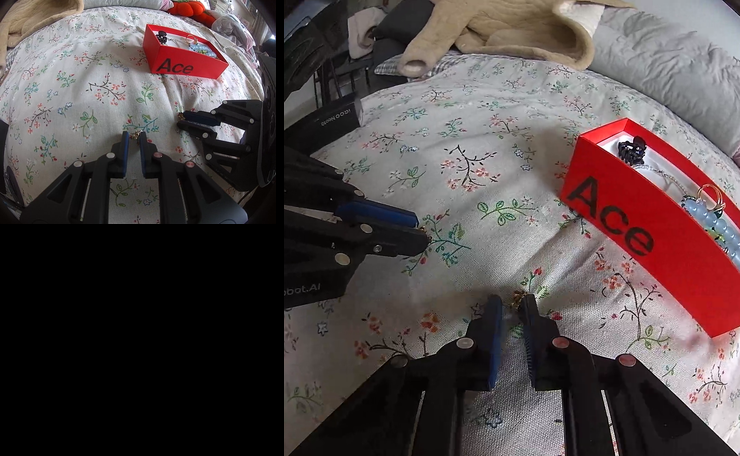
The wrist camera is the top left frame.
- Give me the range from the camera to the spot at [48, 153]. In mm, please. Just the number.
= 92
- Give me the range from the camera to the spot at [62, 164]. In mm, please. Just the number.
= 90
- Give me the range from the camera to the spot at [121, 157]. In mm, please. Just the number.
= 72
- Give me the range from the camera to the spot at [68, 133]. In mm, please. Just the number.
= 110
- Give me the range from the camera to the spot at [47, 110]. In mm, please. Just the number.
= 116
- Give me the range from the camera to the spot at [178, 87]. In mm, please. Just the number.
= 164
